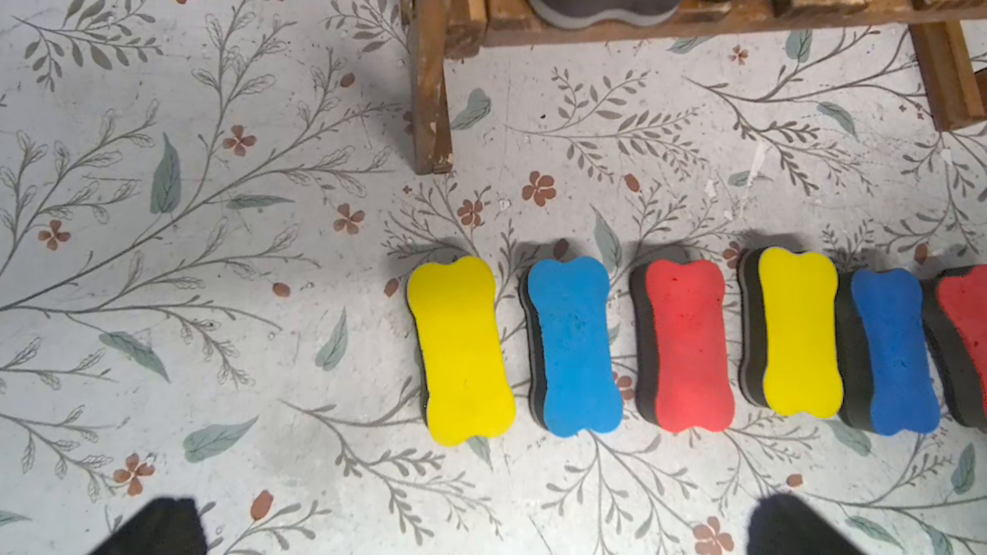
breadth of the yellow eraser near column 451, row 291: 1.3 inches
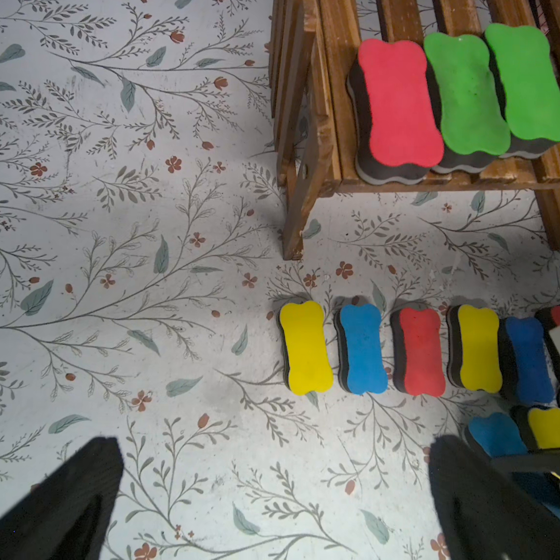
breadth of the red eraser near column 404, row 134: 1.2 inches
